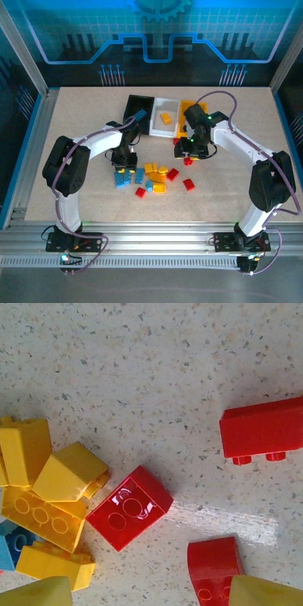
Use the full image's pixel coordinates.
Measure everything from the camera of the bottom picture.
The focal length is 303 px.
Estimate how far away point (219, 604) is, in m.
0.19
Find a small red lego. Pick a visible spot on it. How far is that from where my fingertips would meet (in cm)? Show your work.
Where the fingertips would meet: at (149, 590), depth ≈ 9.3 cm
Small red lego: at (213, 572), depth ≈ 18.8 cm
Ahead = object depth - fingertip depth = 18.8 - 9.3 = 9.5 cm
Right of the fingertips ≈ 4.1 cm
Down from the fingertips ≈ 2.4 cm
Straight-line distance = sqrt(ahead^2 + right^2 + down^2) = sqrt(9.5^2 + 4.1^2 + 2.4^2) = 10.6 cm
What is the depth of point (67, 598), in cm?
9.0
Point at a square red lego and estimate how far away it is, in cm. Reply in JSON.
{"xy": [128, 508], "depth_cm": 18.7}
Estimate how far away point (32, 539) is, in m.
0.24
